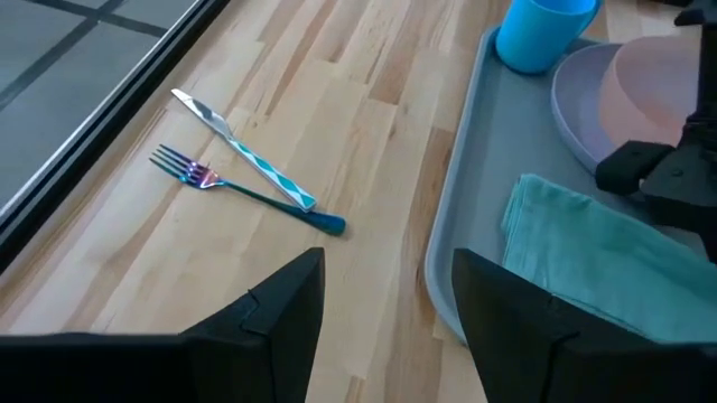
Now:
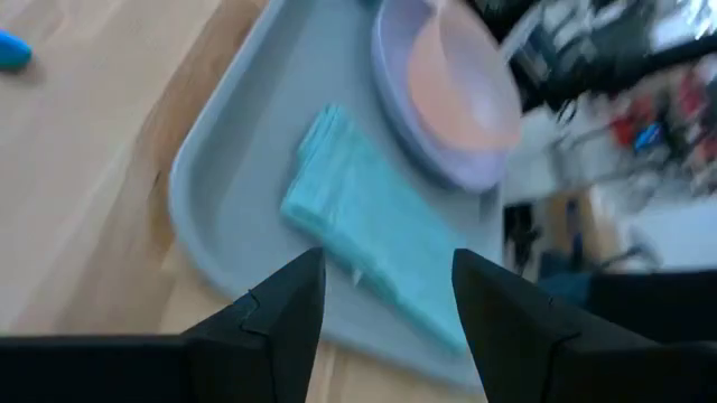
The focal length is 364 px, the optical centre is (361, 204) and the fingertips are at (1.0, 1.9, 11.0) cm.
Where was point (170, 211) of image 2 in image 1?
[429, 292]
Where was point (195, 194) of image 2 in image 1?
[440, 277]
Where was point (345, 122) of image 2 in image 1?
[537, 186]
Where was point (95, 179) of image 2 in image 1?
[386, 282]
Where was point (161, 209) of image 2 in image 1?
[424, 293]
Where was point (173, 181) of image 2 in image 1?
[426, 273]
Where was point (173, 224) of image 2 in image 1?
[432, 301]
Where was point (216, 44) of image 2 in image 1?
[432, 169]
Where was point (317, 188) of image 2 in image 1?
[525, 257]
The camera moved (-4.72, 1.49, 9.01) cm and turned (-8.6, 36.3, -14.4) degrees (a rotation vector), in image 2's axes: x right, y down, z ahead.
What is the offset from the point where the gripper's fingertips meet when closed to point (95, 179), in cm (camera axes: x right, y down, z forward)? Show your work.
Match in image 1: (386, 282)
Lens distortion: small
Without the rotation = (386, 282) rotated by (8.6, -36.3, 14.4) degrees = (117, 206)
Shift in y = 206 - 179 = 27 px
Pixels from centre = 206 - 204 = 2 px
Depth = (focal length * move down - pixels from centre * move ahead) / shift = (364 * 1.49 - 2 * 9.01) / 27 = (542.36 - 18.02) / 27 = 524.34 / 27 = 19.4 cm
Right of the camera = (x - centre x) * depth / focal length = (95 - 361) * 19.4 / 364 = -14.2 cm
Down from the camera = (y - centre y) * depth / focal length = (179 - 204) * 19.4 / 364 = -1.3 cm
From the fingertips = (right, down, depth) - fingertips = (-14.2, -1.3, 19.4) - (1.0, 1.9, 11.0) = (-15.2, -3.2, 8.4) cm
Is that point where the fingertips would close? no
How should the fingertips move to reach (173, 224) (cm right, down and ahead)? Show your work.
Match in image 1: (432, 301)
Lens distortion: small, but the shift is too small to rely on once the turn is undone
Depth: about 21.0 cm
Right of the camera = (x - centre x) * depth / focal length = (173 - 361) * 21.0 / 364 = -10.8 cm
Down from the camera = (y - centre y) * depth / focal length = (224 - 204) * 21.0 / 364 = 1.2 cm
From the fingertips = (right, down, depth) - fingertips = (-10.8, 1.2, 21.0) - (1.0, 1.9, 11.0) = (-11.8, -0.7, 10.0) cm
Is that point where the fingertips would close? no
